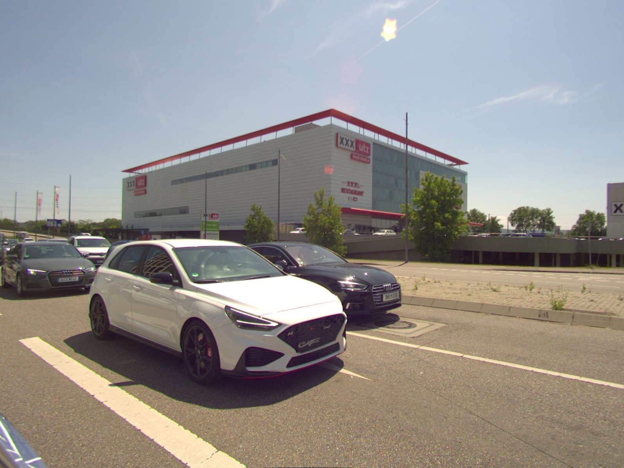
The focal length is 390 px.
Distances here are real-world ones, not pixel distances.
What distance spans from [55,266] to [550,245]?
36218 mm

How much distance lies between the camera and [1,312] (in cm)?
780

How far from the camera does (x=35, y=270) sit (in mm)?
9737

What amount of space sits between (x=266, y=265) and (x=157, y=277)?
162 cm

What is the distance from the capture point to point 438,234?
32132 mm

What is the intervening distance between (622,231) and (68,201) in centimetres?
6943

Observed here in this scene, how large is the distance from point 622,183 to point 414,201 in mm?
15397

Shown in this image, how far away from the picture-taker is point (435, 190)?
3501 cm

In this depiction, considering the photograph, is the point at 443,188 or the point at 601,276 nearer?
the point at 601,276

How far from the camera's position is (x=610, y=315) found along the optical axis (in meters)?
6.37

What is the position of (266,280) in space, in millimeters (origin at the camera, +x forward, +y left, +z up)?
(4513, 526, -529)

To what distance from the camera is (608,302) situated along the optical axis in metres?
7.97

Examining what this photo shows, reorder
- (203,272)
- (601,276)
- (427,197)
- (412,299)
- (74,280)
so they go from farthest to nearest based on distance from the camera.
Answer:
(427,197)
(601,276)
(74,280)
(412,299)
(203,272)

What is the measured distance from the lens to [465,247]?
35.2 m

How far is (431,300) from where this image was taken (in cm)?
829

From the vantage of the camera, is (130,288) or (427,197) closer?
(130,288)

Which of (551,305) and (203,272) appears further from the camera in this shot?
(551,305)

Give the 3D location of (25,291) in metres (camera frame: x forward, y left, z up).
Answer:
(9.62, 7.09, -1.40)

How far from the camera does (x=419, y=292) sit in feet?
30.5

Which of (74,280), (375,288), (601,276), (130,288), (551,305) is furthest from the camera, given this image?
(601,276)

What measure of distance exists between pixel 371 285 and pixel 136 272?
11.9ft

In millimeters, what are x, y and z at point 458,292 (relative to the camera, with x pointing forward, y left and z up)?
(9452, -3558, -1381)

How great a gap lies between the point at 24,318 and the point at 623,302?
12.0 m
